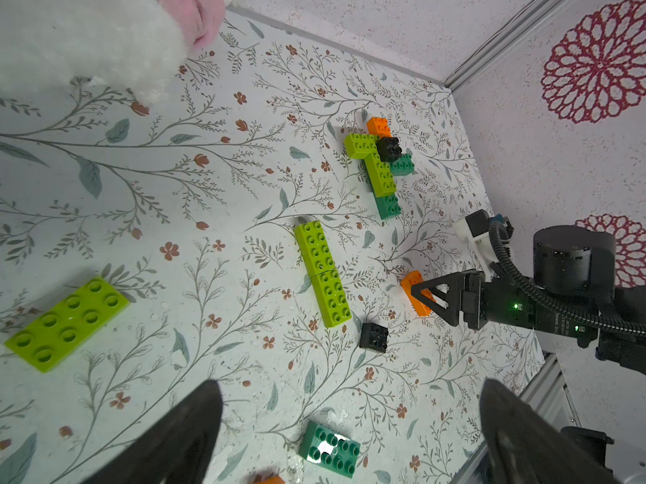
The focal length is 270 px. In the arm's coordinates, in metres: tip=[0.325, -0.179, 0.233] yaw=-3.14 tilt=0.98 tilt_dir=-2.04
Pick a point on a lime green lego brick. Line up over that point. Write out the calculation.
Lime green lego brick: at (65, 326)
Going straight down, the gripper lands at: (225, 365)
Offset right in the picture ≈ -0.123 m
Offset up in the picture ≈ 0.029 m
Picture right, in the arm's axes = (cos(yaw), sin(yaw)) = (cos(-3.14), sin(-3.14)) = (-1.000, -0.002)
Picture up, in the arm's axes = (-sin(yaw), cos(yaw)) = (0.002, -1.000)
Move = offset right × picture right + offset up × picture up = -0.123 × (-1.000, -0.002) + 0.029 × (0.002, -1.000) = (0.123, -0.029) m
Goal = tip + move = (0.325, -0.179) + (0.123, -0.029) = (0.448, -0.208) m
Length of the move = √(0.123² + (-0.029)²) = 0.126 m
Lined up to begin with (within 0.02 m)? 0.126 ≥ 0.02, so no
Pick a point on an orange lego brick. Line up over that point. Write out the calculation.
Orange lego brick: at (412, 278)
Going straight down, the gripper lands at: (225, 365)
Offset right in the picture ≈ 0.272 m
Offset up in the picture ≈ 0.119 m
Picture right, in the arm's axes = (cos(yaw), sin(yaw)) = (cos(-3.14), sin(-3.14)) = (-1.000, -0.002)
Picture up, in the arm's axes = (-sin(yaw), cos(yaw)) = (0.002, -1.000)
Move = offset right × picture right + offset up × picture up = 0.272 × (-1.000, -0.002) + 0.119 × (0.002, -1.000) = (-0.272, -0.120) m
Goal = tip + move = (0.325, -0.179) + (-0.272, -0.120) = (0.053, -0.299) m
Length of the move = √((-0.272)² + (-0.120)²) = 0.297 m
Lined up to begin with (within 0.02 m)? 0.297 ≥ 0.02, so no
